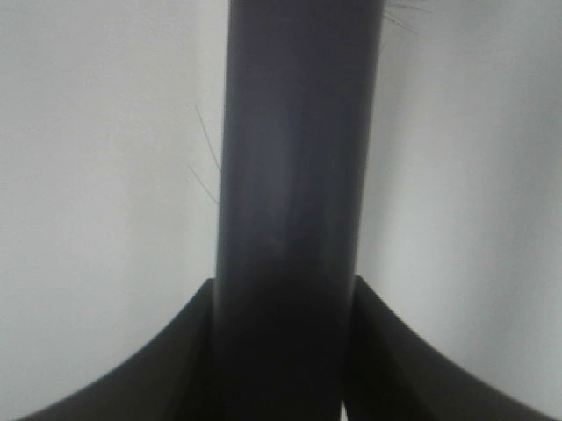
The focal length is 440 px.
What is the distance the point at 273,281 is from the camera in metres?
0.088

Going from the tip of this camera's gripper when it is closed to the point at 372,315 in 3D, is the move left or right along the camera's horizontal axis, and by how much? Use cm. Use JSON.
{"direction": "right", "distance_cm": 1.9}

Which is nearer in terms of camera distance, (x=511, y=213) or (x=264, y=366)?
(x=264, y=366)

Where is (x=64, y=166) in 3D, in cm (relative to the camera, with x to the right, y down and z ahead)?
(-11.4, -1.5, 23.4)

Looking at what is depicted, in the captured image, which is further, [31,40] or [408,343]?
[31,40]

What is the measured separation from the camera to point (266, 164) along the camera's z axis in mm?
86

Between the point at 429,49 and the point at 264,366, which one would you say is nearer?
the point at 264,366

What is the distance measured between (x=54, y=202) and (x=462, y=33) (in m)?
0.229

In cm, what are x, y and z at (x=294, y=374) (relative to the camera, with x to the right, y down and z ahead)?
(0.3, 3.6, 9.0)

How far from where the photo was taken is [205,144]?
233 mm

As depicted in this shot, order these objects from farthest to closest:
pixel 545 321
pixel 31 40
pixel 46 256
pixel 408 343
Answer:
pixel 545 321 > pixel 46 256 > pixel 31 40 > pixel 408 343

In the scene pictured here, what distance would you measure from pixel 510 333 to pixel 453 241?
7.8 cm

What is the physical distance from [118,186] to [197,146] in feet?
0.158

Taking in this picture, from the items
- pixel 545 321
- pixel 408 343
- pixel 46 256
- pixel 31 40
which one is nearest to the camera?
pixel 408 343

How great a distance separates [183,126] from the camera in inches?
9.04

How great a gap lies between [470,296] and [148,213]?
196mm

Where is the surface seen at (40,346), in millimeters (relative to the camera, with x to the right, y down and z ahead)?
(-146, 92, 269)

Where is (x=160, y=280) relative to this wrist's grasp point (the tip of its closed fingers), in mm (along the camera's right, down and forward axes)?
(-71, 18, 137)

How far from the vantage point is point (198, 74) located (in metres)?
0.222

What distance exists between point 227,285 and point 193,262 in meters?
0.169

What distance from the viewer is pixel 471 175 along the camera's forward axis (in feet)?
0.798

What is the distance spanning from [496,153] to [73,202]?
0.231 metres

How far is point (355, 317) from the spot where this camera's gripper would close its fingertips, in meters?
0.028

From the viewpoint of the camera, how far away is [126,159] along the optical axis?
0.767ft

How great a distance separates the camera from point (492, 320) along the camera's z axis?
27.4 centimetres

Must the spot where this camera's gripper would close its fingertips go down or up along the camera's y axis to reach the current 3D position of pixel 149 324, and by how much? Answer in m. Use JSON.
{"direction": "down", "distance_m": 0.047}

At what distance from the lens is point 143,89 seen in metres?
0.223
